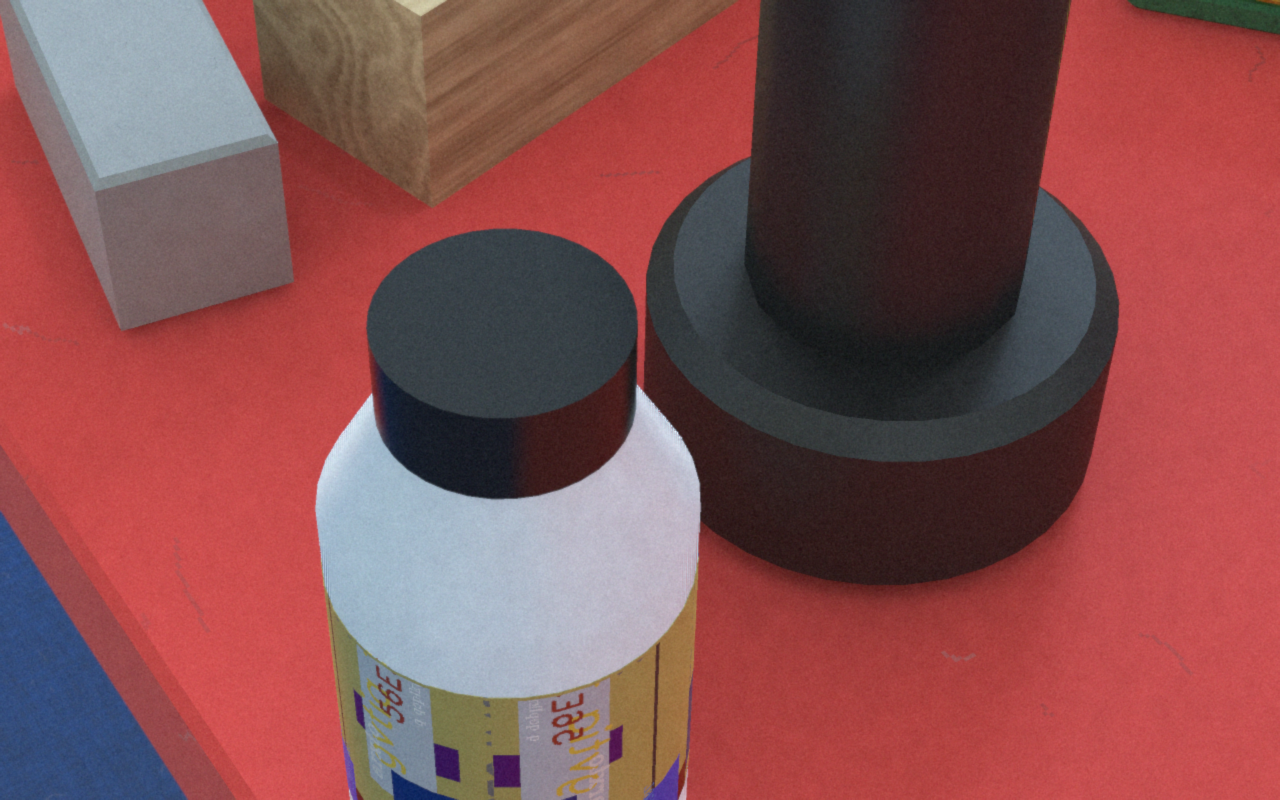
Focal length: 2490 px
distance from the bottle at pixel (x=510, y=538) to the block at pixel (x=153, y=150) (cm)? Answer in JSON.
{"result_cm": 14.0}

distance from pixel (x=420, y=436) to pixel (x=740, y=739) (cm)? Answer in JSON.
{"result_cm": 10.1}

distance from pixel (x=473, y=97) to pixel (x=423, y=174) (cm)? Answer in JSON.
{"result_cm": 1.6}

